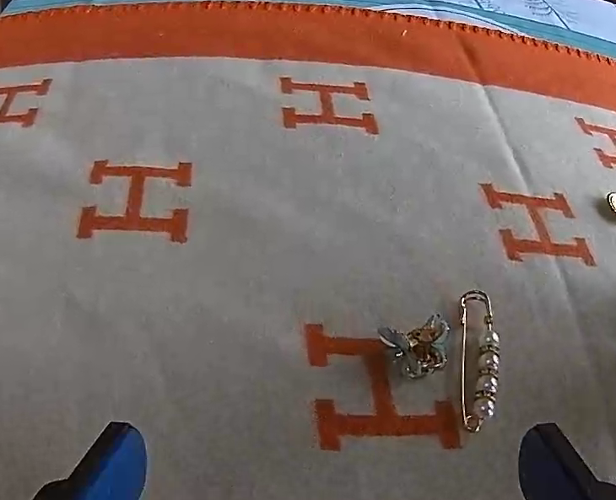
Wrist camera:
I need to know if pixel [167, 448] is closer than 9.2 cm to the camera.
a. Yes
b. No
b.
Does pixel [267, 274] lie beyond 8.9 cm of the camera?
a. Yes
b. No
a.
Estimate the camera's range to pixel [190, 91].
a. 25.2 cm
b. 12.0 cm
a.
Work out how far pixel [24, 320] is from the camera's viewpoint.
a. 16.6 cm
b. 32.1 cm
a.
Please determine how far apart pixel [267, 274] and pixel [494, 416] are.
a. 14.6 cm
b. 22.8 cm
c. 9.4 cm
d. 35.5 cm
c.
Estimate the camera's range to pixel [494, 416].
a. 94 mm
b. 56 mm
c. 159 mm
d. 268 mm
c.
